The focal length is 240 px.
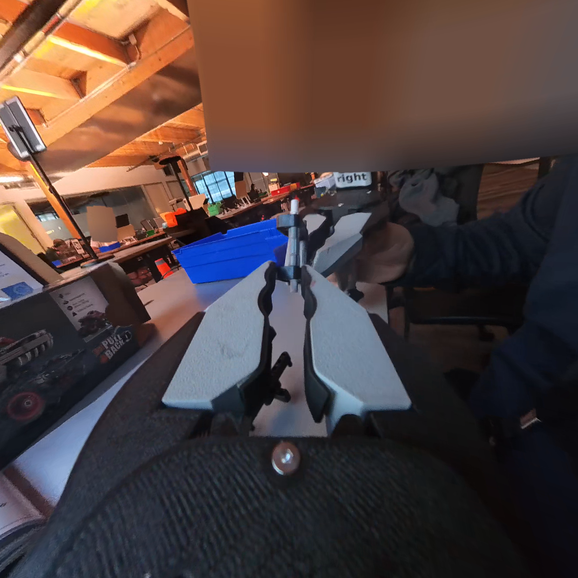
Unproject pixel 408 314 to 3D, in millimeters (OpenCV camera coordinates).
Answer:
(209, 44, 423)

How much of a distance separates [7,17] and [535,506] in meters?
4.79

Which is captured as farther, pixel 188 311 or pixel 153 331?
pixel 188 311

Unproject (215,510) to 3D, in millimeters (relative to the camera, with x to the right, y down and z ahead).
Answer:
(-13, 39, 43)

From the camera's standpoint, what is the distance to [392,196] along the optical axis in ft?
3.98

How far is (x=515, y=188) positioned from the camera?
10.573 feet

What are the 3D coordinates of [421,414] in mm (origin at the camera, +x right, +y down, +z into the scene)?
(33, 32, 61)

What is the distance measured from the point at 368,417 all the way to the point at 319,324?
3.5cm

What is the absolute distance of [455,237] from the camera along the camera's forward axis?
312 mm

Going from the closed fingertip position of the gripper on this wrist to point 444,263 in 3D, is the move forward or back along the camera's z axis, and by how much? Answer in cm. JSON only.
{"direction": "forward", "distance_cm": 16.0}

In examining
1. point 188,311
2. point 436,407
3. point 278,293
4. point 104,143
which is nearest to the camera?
point 436,407

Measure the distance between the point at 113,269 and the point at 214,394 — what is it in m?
0.49

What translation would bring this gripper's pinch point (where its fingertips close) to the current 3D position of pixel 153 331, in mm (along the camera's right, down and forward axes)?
(-256, 95, 306)

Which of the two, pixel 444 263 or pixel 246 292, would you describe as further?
pixel 444 263

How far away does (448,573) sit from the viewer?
0.122 ft

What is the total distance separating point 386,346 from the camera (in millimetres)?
81

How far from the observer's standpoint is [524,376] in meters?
0.19

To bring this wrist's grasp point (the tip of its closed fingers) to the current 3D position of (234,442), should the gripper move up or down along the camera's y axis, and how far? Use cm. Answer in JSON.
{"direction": "down", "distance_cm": 4.8}

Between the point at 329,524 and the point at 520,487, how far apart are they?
183mm

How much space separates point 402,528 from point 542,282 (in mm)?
254

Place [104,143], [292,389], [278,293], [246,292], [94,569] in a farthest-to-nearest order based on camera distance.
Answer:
[104,143] > [278,293] > [292,389] > [246,292] > [94,569]

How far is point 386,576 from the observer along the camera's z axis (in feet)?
0.12

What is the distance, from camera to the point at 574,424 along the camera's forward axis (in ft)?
0.45

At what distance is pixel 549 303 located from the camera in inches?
7.56

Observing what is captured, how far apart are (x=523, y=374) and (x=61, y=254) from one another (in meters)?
5.86

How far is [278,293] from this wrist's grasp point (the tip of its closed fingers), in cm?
29.6

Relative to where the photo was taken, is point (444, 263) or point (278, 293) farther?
point (278, 293)
